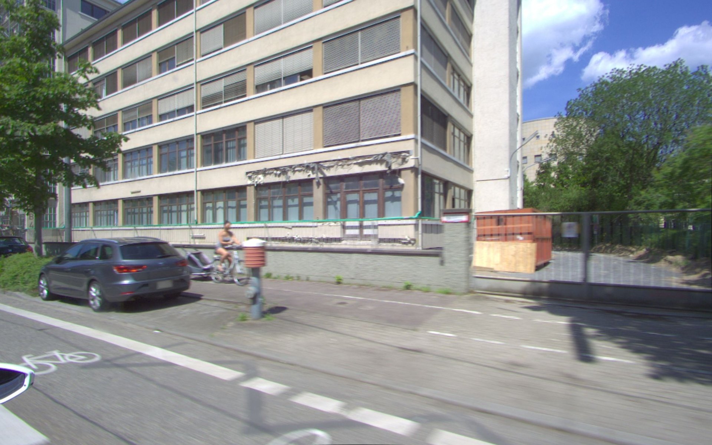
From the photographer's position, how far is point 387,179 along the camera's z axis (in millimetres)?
20134

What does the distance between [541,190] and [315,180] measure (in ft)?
113

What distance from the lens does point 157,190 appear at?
3099cm

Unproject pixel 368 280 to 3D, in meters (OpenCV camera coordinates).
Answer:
(0.32, 1.32, 9.66)

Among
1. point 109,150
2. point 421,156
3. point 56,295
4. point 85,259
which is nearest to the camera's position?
point 85,259

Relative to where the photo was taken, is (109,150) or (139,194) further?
(139,194)

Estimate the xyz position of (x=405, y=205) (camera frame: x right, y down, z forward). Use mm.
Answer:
(2577, -1208, 18971)

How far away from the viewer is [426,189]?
2137cm

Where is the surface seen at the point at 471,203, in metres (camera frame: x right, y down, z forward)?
(9.04, -1.92, 28.64)

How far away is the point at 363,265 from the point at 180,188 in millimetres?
24572

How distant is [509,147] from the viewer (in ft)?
89.8

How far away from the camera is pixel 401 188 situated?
63.2ft

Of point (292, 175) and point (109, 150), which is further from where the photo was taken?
point (292, 175)

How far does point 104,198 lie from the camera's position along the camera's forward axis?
35.9m

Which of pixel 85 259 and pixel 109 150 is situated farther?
pixel 109 150

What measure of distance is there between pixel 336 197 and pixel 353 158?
266cm

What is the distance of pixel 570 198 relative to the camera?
3981cm

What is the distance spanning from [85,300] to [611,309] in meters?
11.4

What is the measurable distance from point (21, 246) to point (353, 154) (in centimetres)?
1496

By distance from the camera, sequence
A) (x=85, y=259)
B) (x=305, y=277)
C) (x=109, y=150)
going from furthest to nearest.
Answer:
(x=109, y=150) > (x=305, y=277) > (x=85, y=259)

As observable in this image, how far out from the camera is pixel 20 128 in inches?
397

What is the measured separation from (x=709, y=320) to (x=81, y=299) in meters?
12.7

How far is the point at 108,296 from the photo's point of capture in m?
7.13
